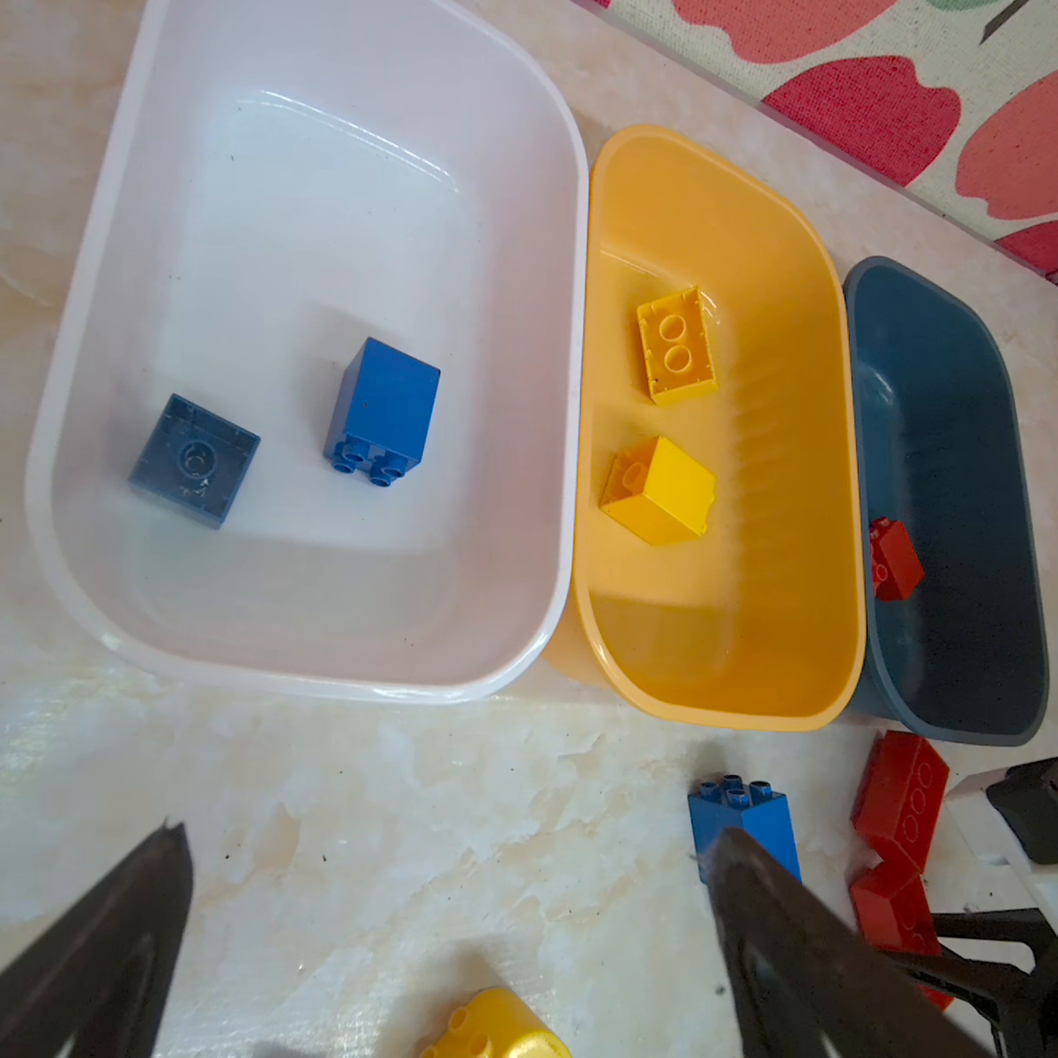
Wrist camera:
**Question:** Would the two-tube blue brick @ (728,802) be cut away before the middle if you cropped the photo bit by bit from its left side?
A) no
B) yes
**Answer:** A

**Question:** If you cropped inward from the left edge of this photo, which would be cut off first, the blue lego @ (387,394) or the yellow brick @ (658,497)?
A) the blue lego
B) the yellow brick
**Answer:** A

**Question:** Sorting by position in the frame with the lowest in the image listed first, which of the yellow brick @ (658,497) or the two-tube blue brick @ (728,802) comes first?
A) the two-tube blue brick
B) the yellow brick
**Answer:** A

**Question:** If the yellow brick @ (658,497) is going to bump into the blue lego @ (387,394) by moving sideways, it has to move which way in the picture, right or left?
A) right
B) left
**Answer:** B

